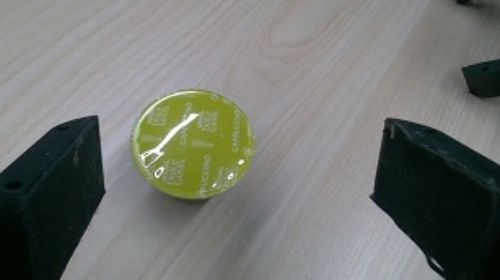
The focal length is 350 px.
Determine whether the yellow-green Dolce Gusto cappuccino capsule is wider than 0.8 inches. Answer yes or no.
yes
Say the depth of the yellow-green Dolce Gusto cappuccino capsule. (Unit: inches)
5.8 inches
